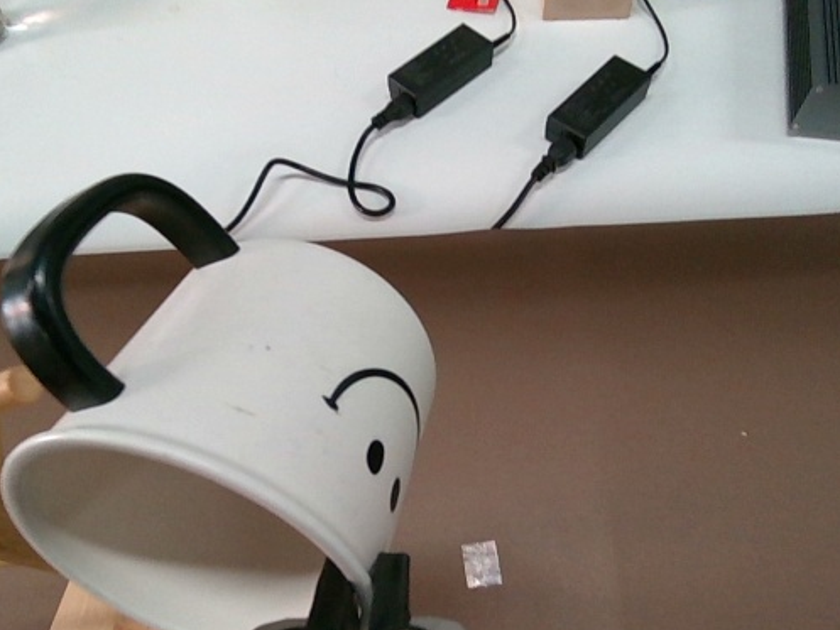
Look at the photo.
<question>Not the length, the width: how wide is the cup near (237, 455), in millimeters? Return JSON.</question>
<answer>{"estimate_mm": 91}</answer>
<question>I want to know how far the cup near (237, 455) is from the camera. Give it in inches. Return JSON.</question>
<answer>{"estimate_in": 5.0}</answer>
